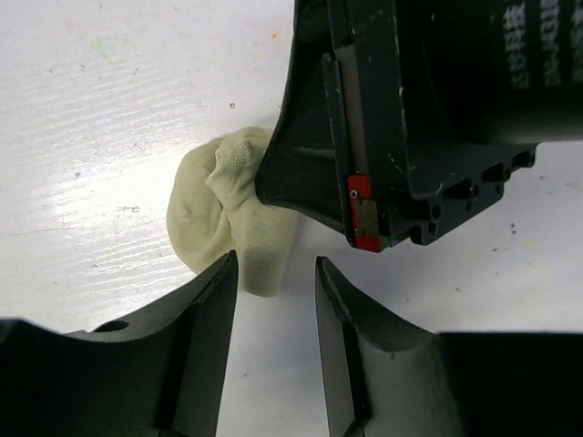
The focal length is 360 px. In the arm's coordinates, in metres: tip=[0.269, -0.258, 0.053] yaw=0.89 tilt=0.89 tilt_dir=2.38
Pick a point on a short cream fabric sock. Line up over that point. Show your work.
Short cream fabric sock: at (217, 216)
Where the gripper would land: (273, 257)
Error right in the image ≈ -0.028 m
Error up in the image ≈ 0.020 m
Image right, in the arm's axes = (cos(yaw), sin(yaw)) = (cos(0.89), sin(0.89)) = (0.629, 0.777)
Image up, in the arm's axes = (-sin(yaw), cos(yaw)) = (-0.777, 0.629)
Move = error right * image right + error up * image up = -0.028 * (0.629, 0.777) + 0.020 * (-0.777, 0.629) = (-0.033, -0.009) m
Goal = tip + move = (0.269, -0.258) + (-0.033, -0.009) = (0.236, -0.267) m
Distance to move = sqrt((-0.033)^2 + (-0.009)^2) = 0.034 m
Lined up before moving (within 0.02 m)? 0.034 >= 0.02, so no
